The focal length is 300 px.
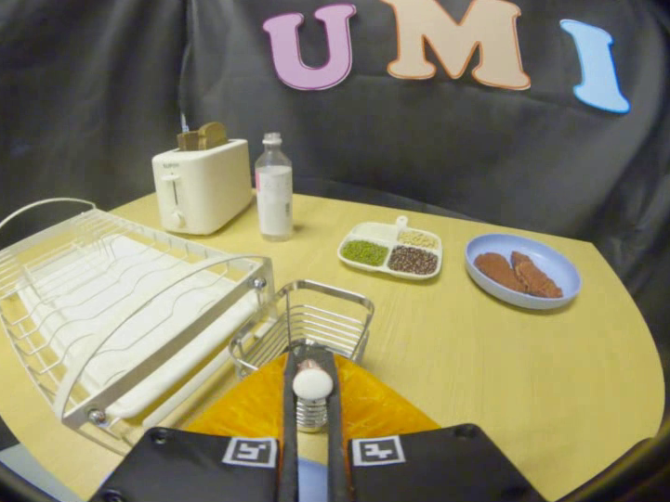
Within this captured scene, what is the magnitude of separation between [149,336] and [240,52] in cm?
88.2

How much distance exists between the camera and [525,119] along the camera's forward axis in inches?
20.16

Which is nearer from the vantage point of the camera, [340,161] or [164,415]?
[164,415]

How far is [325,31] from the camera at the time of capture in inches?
22.63

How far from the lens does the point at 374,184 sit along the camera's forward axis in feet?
2.467

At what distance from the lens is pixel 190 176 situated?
436mm

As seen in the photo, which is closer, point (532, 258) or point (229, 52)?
point (532, 258)

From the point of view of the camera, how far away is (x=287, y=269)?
431mm

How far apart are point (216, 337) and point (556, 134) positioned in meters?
0.756

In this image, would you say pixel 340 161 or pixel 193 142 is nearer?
pixel 193 142

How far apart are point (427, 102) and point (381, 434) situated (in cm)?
71.1

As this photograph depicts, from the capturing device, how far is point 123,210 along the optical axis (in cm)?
65.9

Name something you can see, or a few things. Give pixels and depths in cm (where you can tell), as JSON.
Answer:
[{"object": "white-handled spoon", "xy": [311, 389], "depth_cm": 10.5}, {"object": "wire basket", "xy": [308, 323]}, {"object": "bottle", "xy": [274, 188], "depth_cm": 44.6}, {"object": "empty dish rack", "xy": [122, 310], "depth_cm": 31.8}]

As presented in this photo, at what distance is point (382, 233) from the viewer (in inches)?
19.65

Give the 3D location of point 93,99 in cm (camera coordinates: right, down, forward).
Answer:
(-69.5, -50.1, 55.9)

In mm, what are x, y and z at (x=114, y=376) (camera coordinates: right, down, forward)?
(-222, 154, 226)

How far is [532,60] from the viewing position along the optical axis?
0.429 m

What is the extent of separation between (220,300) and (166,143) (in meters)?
0.900
